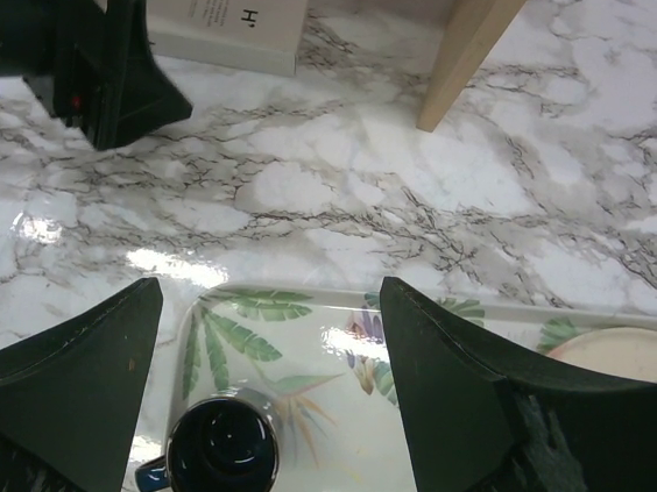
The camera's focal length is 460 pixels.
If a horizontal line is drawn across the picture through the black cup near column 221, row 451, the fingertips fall above it.
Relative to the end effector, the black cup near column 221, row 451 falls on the left.
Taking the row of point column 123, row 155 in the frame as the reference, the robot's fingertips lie below it.
